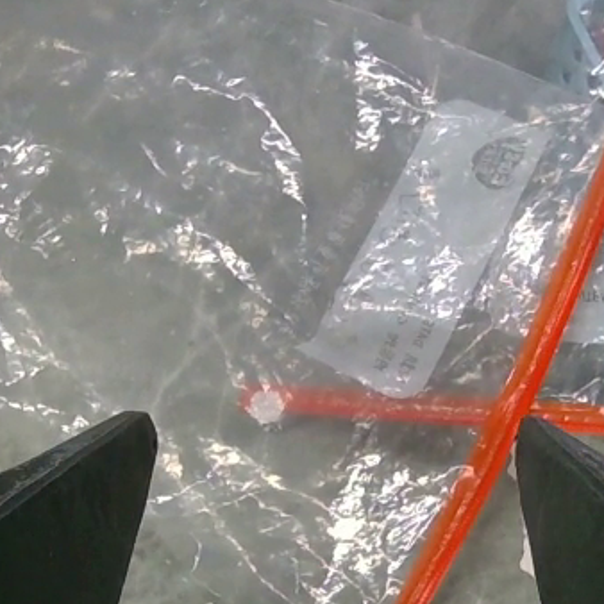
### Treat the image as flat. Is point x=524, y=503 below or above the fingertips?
Below

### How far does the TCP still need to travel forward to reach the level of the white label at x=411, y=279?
0.140 m

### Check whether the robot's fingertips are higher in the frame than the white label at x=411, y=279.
No

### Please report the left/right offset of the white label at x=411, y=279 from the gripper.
Right by 0.019 m

